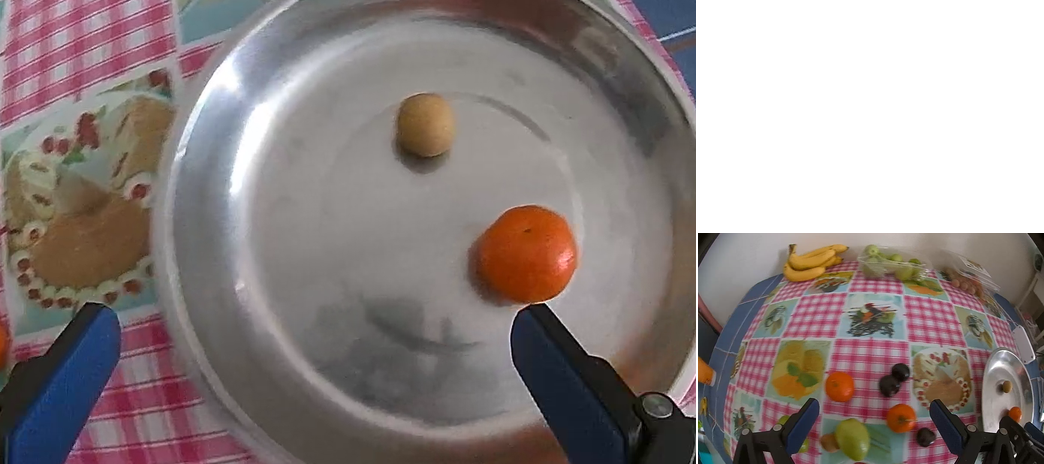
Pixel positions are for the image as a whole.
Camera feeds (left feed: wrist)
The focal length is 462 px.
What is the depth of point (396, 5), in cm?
19.9
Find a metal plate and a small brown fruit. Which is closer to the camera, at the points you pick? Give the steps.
Metal plate: at (315, 455), depth ≈ 13.4 cm
Small brown fruit: at (425, 125), depth ≈ 17.3 cm
Compare the depths: 13.4 < 17.3
Closer: metal plate
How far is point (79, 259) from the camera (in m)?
0.193
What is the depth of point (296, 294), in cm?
17.7
